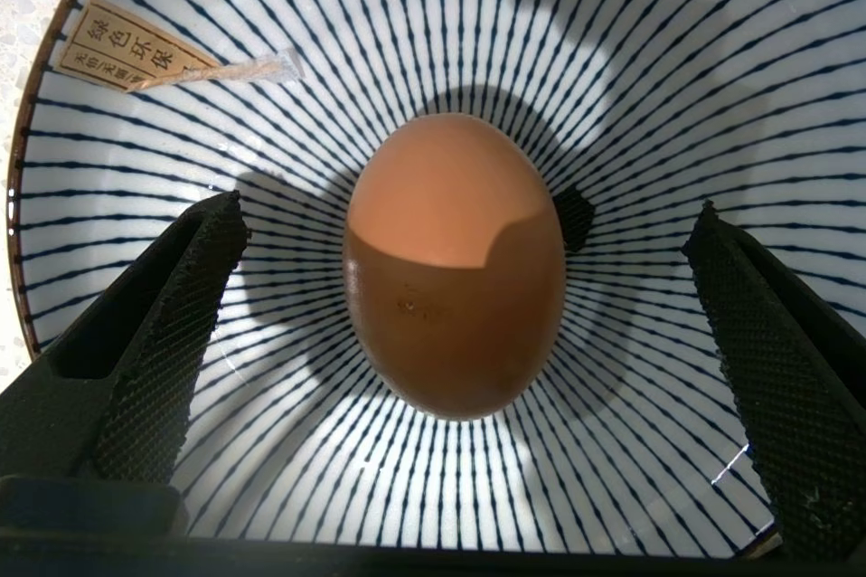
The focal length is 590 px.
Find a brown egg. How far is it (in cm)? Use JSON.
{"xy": [455, 254], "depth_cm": 9.3}
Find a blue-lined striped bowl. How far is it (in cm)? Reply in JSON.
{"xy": [687, 60], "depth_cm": 11.7}
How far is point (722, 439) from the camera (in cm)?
13.7
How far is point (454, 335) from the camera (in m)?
0.097
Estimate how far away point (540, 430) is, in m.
0.144
